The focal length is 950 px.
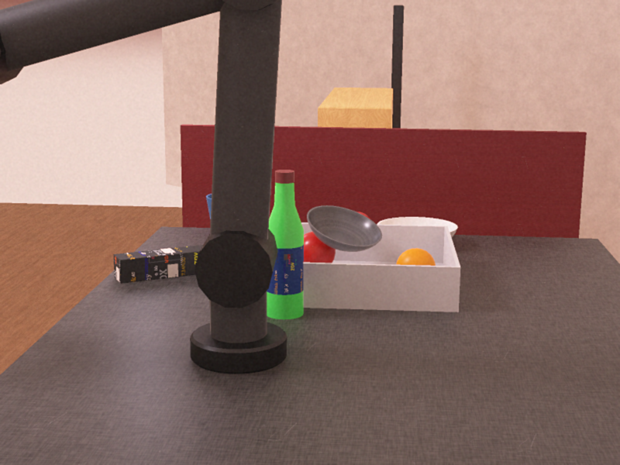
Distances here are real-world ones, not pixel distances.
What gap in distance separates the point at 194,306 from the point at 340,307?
0.782 ft

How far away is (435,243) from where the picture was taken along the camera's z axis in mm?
1820

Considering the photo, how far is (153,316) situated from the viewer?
4.950 ft

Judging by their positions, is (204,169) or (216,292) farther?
(204,169)

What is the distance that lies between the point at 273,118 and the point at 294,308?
0.372 m

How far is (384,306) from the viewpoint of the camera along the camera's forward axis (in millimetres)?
1549

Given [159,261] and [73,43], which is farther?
[159,261]

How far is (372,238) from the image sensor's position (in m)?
1.742

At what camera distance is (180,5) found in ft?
3.931

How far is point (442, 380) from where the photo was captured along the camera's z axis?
1.256 meters

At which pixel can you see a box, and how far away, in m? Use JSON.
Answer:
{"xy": [156, 263], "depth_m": 1.708}

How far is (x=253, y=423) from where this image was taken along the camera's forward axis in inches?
44.19

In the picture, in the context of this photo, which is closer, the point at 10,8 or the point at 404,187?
the point at 10,8

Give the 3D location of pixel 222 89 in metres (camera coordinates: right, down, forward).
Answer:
(-0.112, -0.184, 1.225)

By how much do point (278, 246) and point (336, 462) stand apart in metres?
0.506

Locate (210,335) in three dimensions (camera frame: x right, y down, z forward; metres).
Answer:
(-0.138, 0.142, 1.320)

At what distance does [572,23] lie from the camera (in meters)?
4.925

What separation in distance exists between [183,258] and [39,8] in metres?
0.625
